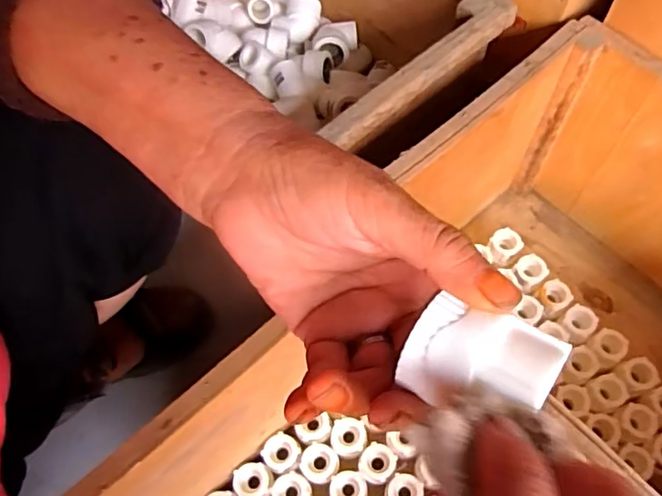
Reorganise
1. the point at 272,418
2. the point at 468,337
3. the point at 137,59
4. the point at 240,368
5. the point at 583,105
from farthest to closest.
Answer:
1. the point at 583,105
2. the point at 272,418
3. the point at 240,368
4. the point at 137,59
5. the point at 468,337

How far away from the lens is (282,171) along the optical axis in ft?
0.67

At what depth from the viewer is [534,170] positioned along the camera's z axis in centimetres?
71.1

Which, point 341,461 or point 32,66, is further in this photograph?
point 341,461

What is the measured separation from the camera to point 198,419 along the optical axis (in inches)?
15.17

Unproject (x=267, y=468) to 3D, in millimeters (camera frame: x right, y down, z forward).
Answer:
(-67, 234, 563)

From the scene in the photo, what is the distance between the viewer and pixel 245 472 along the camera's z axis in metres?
0.56

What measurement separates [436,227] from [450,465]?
7.7cm

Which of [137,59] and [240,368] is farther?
[240,368]

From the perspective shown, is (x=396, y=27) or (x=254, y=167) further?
(x=396, y=27)

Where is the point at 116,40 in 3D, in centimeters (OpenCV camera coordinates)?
(-8.6, -8.3, 23.4)

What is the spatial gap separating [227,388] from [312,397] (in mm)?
230

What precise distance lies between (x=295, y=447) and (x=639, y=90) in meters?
0.51

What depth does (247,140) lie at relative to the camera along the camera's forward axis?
0.707 feet

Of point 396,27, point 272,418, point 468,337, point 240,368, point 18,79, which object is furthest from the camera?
point 396,27

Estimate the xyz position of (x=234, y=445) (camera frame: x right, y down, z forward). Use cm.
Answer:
(-8.9, 18.4, 49.5)

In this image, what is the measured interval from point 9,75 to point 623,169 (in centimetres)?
58.9

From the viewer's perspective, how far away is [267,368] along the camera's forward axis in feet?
1.37

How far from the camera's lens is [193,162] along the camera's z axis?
230 mm

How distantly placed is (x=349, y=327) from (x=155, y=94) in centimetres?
12.3

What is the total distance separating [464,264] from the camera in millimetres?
178

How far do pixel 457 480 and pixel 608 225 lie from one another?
25.10 inches

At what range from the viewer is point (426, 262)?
183mm
